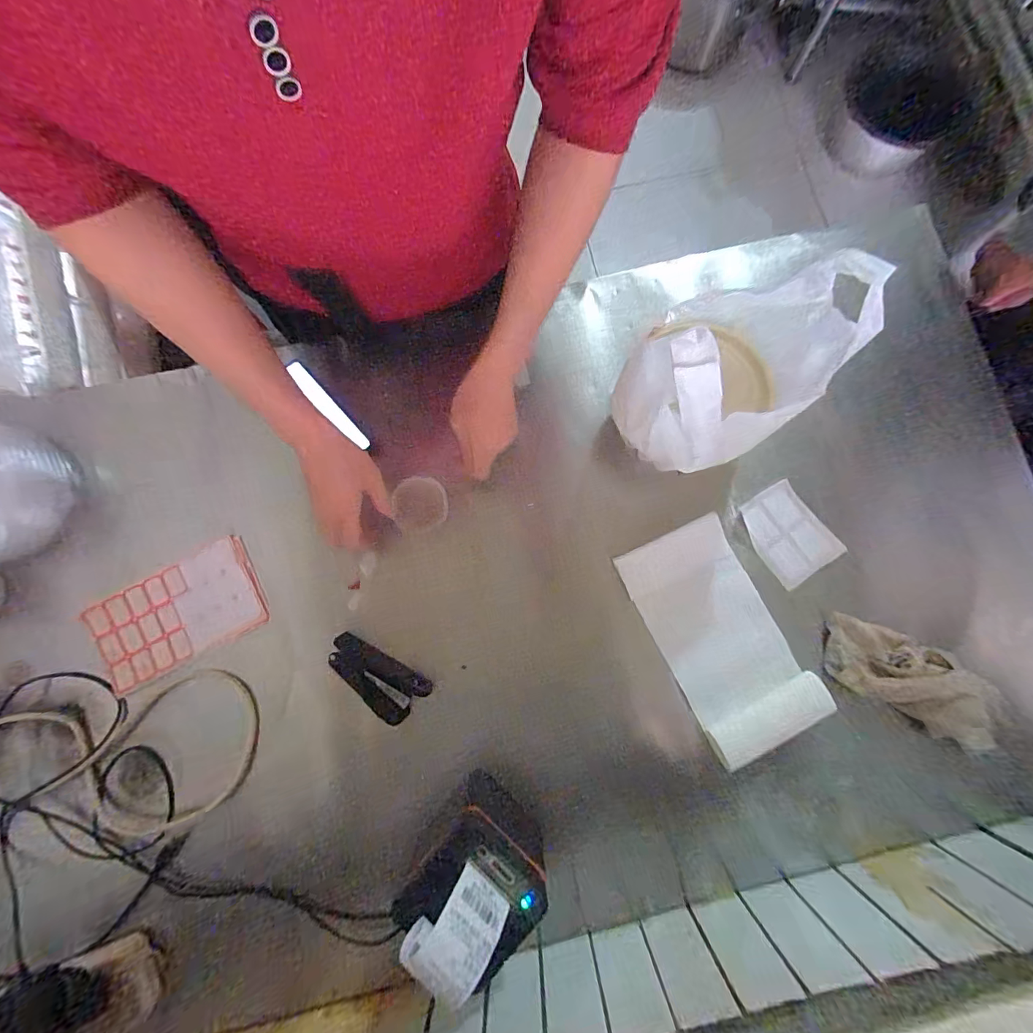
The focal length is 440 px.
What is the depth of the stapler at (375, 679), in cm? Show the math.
Edge pixels: (335, 637), (426, 698)
Real size ≈ 13.3 cm
Apparent size = √((426 − 335)² + (698 − 637)²) = 110 px
Distance = focal length × real size / apparent size = 440 × 13.3 / 110 = 53.2 cm
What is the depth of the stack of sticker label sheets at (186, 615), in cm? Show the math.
Edge pixels: (99, 654), (256, 574)
Real size ≈ 22.3 cm
Apparent size = √((256 − 99)² + (654 − 574)²) = 176 px
Distance = focal length × real size / apparent size = 440 × 22.3 / 176 = 55.8 cm
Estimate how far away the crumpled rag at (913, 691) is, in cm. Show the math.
Edge pixels: (824, 629), (999, 727)
Real size ≈ 24.5 cm
Apparent size = √((999 − 824)² + (727 − 629)²) = 201 px
Distance = focal length × real size / apparent size = 440 × 24.5 / 201 = 53.6 cm
